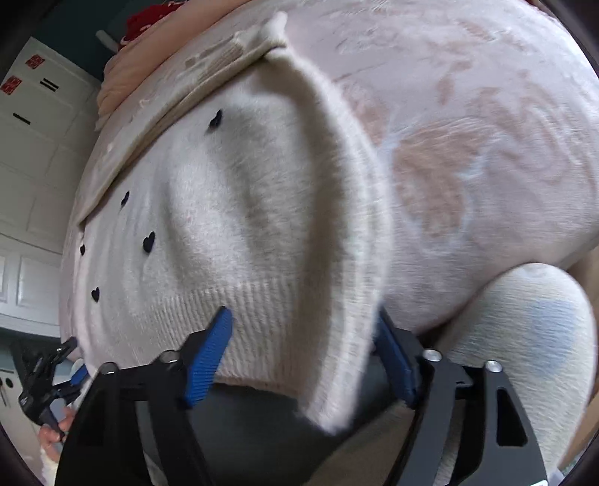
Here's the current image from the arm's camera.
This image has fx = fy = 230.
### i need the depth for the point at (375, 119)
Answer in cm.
11.8 centimetres.

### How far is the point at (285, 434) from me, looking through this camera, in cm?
10.9 centimetres.

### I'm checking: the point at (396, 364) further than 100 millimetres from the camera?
No.

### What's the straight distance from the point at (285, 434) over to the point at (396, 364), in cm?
9.4 centimetres.

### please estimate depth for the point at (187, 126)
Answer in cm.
19.6 centimetres.

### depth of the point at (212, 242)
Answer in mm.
129 millimetres.

